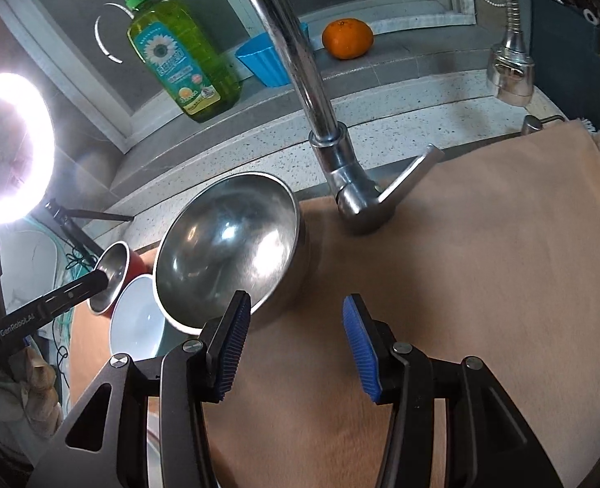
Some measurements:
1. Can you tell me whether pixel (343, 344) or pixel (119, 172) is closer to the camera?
Pixel (343, 344).
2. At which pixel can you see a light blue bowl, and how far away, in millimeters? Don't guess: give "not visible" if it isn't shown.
(133, 319), 235 mm
